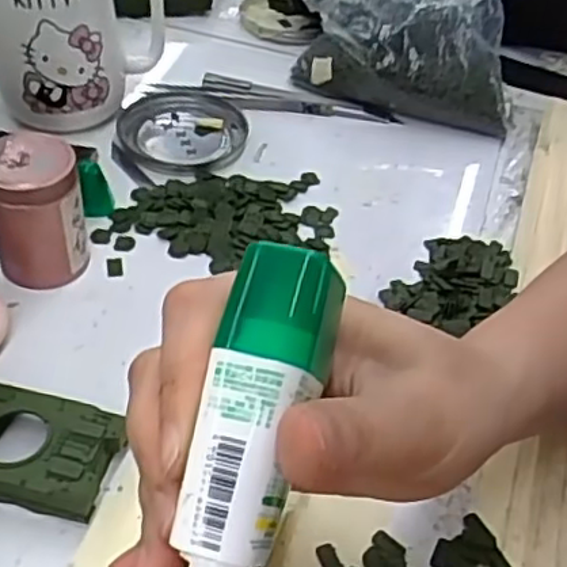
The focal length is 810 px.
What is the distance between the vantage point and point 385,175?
51.1cm

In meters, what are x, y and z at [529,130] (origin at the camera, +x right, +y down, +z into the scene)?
(0.167, -0.103, 0.552)

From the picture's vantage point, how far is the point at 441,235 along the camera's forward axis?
47.1 cm

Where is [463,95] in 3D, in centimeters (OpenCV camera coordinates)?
(11.7, -12.2, 53.3)

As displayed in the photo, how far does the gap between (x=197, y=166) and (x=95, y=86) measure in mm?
76

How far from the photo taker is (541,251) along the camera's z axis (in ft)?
1.49

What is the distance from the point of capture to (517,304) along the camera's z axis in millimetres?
321

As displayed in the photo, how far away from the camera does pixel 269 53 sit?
61.4 centimetres

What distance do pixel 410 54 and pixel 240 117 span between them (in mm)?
117

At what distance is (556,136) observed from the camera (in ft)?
1.78

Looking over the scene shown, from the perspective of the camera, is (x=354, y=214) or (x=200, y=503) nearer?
(x=200, y=503)

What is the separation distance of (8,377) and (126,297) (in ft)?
0.24

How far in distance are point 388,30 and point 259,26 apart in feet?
0.42

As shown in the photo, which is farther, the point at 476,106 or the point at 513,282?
the point at 476,106

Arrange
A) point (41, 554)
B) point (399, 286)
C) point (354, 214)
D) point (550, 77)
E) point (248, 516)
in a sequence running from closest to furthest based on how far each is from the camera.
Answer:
point (248, 516) → point (41, 554) → point (399, 286) → point (354, 214) → point (550, 77)

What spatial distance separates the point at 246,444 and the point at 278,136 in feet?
1.23

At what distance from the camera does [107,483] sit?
33.5 cm

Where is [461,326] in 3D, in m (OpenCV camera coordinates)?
(0.090, 0.022, 0.405)

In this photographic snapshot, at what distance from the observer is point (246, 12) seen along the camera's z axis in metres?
0.64

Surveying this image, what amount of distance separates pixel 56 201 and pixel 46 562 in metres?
0.17

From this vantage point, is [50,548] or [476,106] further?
[476,106]

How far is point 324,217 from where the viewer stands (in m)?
0.47

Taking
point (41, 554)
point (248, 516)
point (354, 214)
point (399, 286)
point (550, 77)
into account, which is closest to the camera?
point (248, 516)
